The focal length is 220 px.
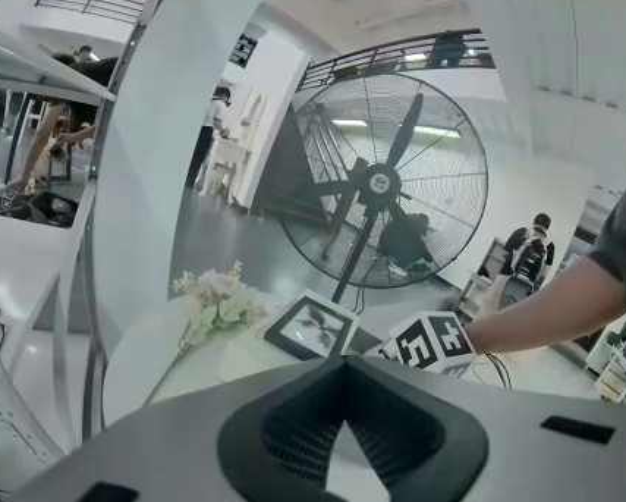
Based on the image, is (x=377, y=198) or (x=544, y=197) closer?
(x=377, y=198)

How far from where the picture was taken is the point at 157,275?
1.967 feet

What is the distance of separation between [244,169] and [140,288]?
246.3 cm

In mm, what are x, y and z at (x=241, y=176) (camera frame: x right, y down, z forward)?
(-953, -960, 2771)

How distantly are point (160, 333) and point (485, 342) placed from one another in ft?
1.63

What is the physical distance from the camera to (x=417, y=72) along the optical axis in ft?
8.06

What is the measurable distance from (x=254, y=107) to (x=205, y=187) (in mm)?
1329

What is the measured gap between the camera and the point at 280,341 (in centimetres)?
31.8

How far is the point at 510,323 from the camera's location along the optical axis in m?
0.22

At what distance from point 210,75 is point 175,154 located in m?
0.23

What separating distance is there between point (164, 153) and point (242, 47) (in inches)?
240.76

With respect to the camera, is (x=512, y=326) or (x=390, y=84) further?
(x=390, y=84)

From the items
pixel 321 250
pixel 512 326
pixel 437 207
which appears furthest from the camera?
pixel 321 250

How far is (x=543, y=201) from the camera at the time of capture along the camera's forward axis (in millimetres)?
1983

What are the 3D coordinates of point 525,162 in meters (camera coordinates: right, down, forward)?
(2.967, -1.253, 2.136)

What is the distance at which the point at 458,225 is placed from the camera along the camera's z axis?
672 mm

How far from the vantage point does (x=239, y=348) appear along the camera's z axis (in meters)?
0.29

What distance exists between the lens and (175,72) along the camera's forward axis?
15.43 inches

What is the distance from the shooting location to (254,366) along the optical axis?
283mm

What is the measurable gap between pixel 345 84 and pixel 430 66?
3.38 meters

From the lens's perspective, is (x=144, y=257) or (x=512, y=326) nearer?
(x=512, y=326)

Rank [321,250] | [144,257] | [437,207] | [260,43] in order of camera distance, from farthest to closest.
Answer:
[260,43]
[321,250]
[437,207]
[144,257]

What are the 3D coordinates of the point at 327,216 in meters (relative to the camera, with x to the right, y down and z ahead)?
(0.055, -0.132, 0.836)
